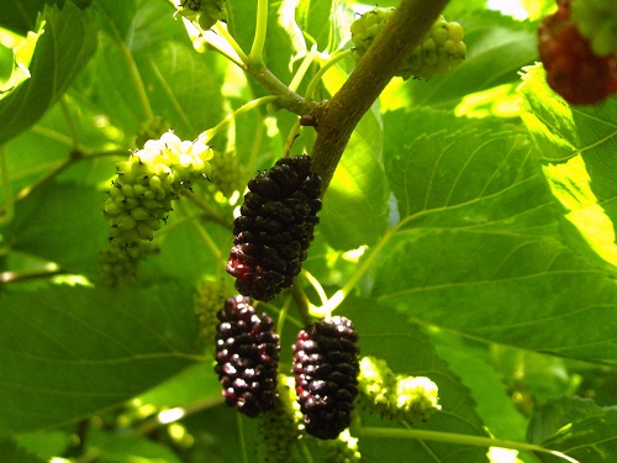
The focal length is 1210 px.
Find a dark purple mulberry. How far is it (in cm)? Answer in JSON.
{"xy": [275, 227], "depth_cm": 21.4}
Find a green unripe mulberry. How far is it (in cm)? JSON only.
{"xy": [153, 185], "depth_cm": 20.7}
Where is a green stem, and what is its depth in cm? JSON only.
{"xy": [235, 115], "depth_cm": 22.5}
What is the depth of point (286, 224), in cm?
21.5
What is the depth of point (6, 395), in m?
0.293
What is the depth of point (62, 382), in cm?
29.8
